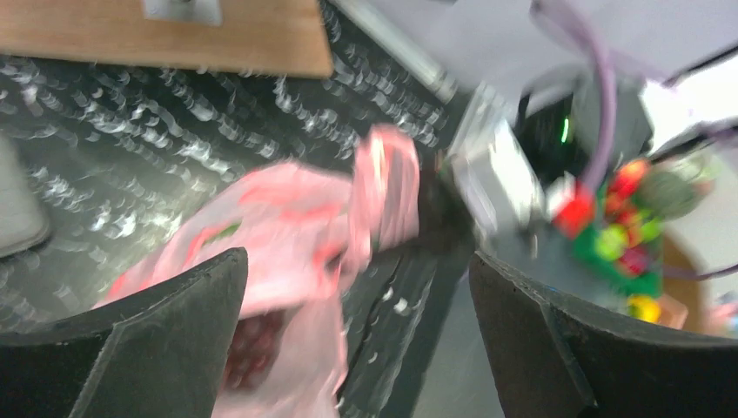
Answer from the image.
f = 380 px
Range to the spot at pixel (687, 351)? A rough figure will do. Say it as you would aloud. -> Fifty millimetres
How far away does the spot at pixel (241, 52) sit from the point where this was shot? A rough figure will do. Say it as you would aloud. -> Five hundred sixty-three millimetres
Need depth of the spot at pixel (644, 50) from the camera. A rough figure will do. Say it as you would aloud. -> Six hundred twenty-three millimetres
